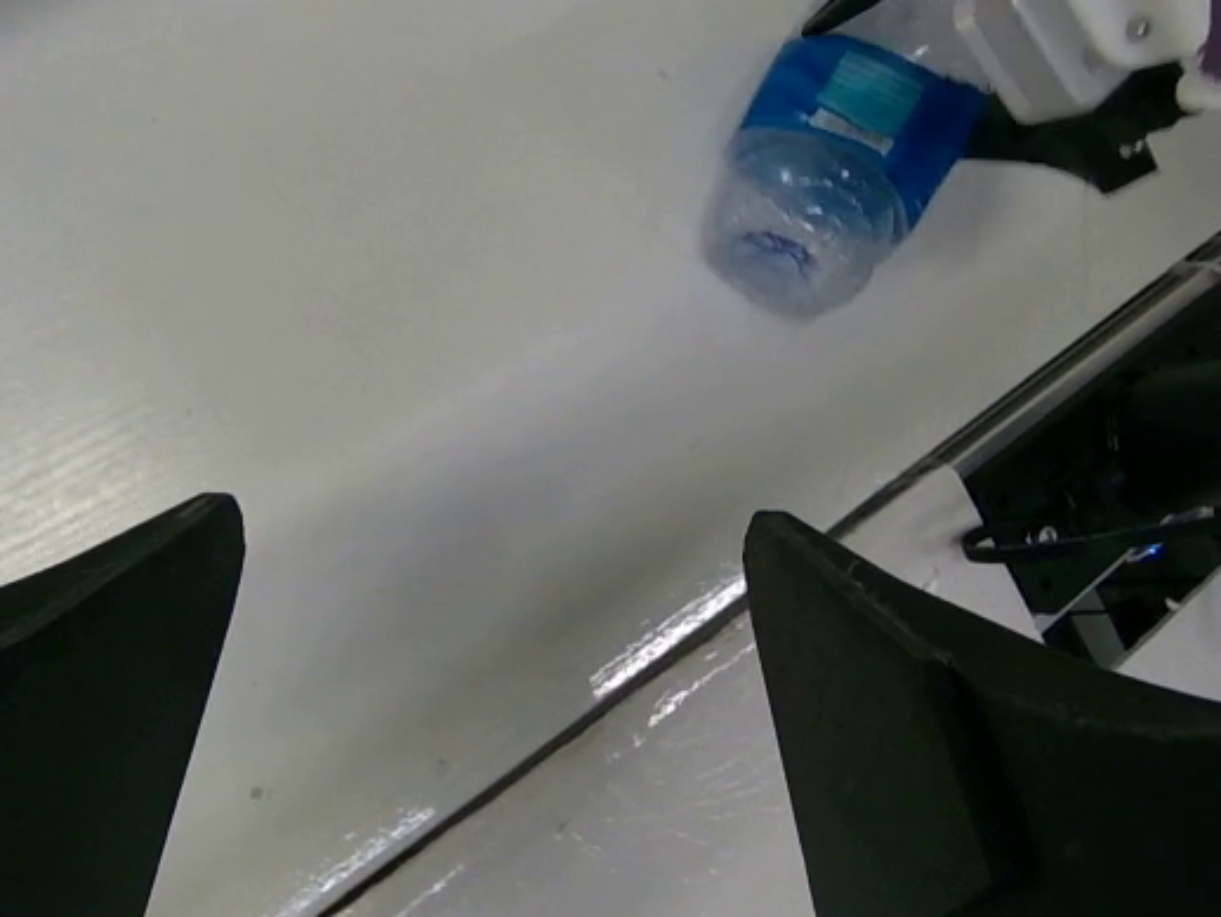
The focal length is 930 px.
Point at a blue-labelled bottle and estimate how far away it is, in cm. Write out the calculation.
Pixel: (859, 123)
Opposite edges: (767, 75), (939, 188)
Size in the image = √((939 − 767)² + (188 − 75)²) = 206 px
Physical size ≈ 8.1 cm
Depth = focal length × physical size ÷ size in the image = 930 × 8.1 ÷ 206 = 36.6 cm
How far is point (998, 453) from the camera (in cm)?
40.2
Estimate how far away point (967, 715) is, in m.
0.076
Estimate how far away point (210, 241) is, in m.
0.313
